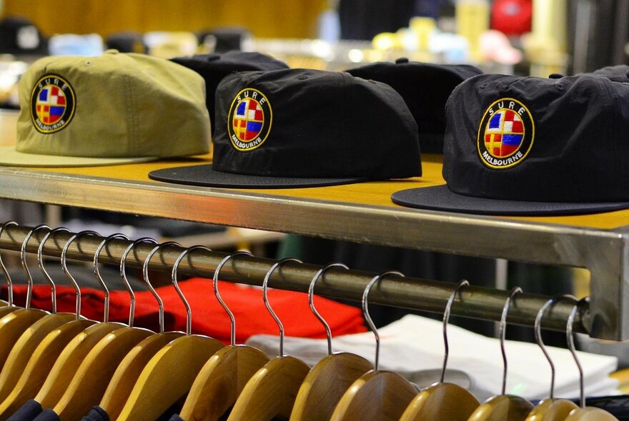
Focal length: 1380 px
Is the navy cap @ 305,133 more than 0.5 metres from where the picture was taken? yes
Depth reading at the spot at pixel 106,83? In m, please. 1.49 metres
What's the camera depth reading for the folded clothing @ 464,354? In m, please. 1.61 metres
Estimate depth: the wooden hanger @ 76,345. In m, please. 1.34 metres
